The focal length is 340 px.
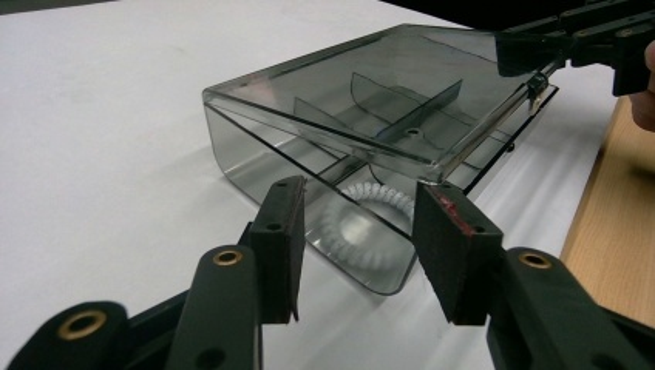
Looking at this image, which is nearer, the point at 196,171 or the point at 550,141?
the point at 196,171

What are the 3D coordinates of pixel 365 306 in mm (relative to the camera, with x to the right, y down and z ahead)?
(16, 51, 141)

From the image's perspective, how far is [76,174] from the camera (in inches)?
7.17

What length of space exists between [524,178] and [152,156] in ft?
0.765

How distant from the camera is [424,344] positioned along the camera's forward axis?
0.432ft

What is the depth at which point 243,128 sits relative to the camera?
0.495 feet

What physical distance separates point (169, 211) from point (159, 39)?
23.5cm

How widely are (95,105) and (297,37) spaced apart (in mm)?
210

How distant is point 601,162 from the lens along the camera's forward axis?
9.81 inches

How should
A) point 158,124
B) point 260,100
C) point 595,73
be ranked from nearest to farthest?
point 260,100, point 158,124, point 595,73

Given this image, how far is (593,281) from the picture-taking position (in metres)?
0.178

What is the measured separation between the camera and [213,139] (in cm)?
17.2

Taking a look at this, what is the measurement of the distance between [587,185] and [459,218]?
0.709ft

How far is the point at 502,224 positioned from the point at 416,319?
0.082 m

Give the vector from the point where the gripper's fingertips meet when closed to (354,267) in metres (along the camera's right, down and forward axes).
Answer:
(0.002, 0.027, 0.029)

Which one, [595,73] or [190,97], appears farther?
[595,73]

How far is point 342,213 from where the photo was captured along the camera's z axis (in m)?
0.128

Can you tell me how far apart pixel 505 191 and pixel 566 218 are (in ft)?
0.113

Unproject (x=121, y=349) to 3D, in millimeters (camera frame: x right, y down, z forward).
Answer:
(-34, 27, 54)

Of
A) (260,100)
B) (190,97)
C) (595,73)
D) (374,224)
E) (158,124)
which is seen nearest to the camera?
(374,224)

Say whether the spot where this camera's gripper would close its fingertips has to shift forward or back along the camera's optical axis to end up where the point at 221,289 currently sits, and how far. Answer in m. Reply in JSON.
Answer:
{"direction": "back", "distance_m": 0.053}

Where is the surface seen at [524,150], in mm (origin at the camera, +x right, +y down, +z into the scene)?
(142, -25, 240)

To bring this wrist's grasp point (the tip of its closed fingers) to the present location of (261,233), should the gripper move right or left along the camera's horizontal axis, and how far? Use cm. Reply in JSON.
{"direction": "left", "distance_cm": 2.4}

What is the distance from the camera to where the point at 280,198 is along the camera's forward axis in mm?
89

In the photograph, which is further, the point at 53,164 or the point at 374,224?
the point at 53,164

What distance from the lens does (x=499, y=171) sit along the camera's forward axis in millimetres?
216

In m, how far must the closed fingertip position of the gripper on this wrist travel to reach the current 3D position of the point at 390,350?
0.060
